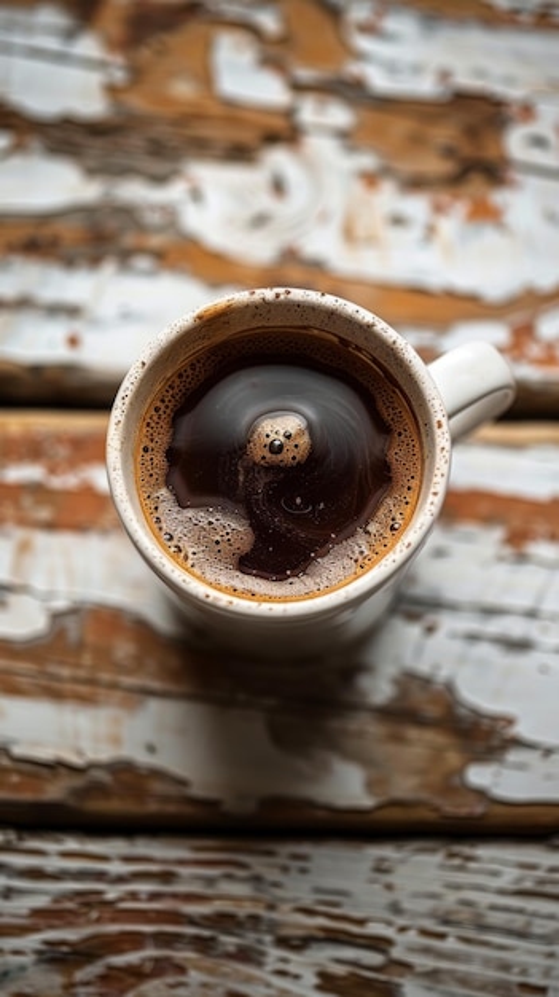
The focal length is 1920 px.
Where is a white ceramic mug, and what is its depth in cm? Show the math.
Pixel: (432, 406)
Opposite edges: (187, 629), (403, 340)
Apparent span = √((403 - 187)² + (629 - 340)²) = 361 px
Actual span ≈ 9.0 cm
Distance = focal length · actual span / apparent span = 1920 · 9.0 / 361 = 47.9 cm
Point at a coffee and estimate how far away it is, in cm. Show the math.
Pixel: (277, 465)
Opposite edges: (140, 488), (418, 440)
Apparent span = √((418 - 140)² + (488 - 440)²) = 282 px
Actual span ≈ 7.4 cm
Distance = focal length · actual span / apparent span = 1920 · 7.4 / 282 = 50.4 cm
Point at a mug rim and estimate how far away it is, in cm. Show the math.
Pixel: (298, 602)
Opposite edges: (110, 475), (448, 449)
Apparent span = √((448 - 110)² + (475 - 449)²) = 339 px
Actual span ≈ 8.2 cm
Distance = focal length · actual span / apparent span = 1920 · 8.2 / 339 = 46.4 cm
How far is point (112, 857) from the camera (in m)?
0.557
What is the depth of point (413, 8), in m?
0.589
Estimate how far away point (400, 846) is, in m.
0.556
